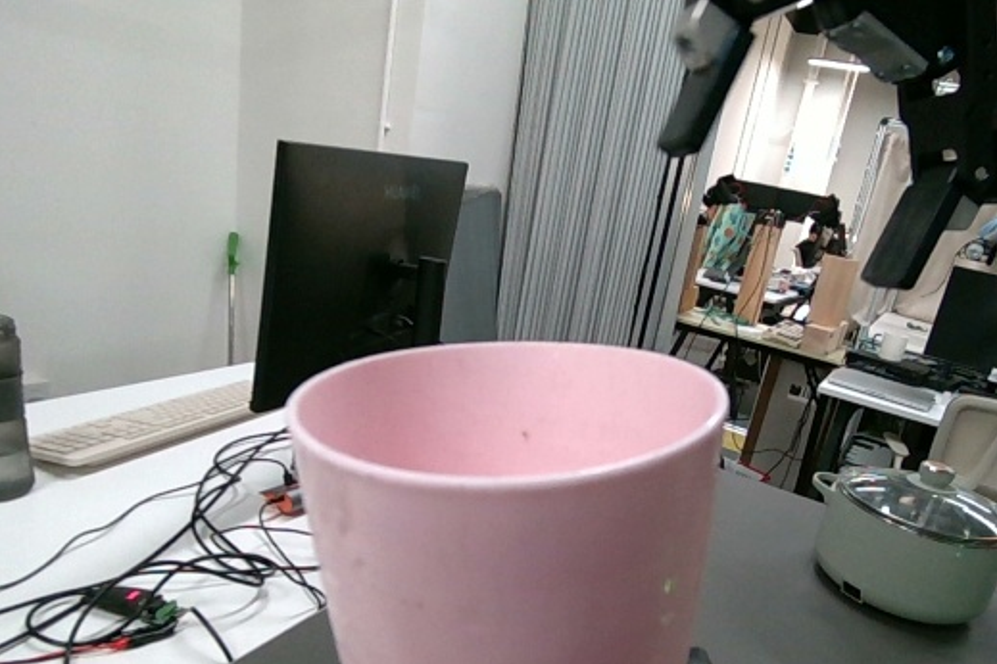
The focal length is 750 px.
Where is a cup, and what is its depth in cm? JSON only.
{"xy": [502, 582], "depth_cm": 9.1}
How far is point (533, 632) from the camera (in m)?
0.10
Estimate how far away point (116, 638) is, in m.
0.69
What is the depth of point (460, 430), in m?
0.14
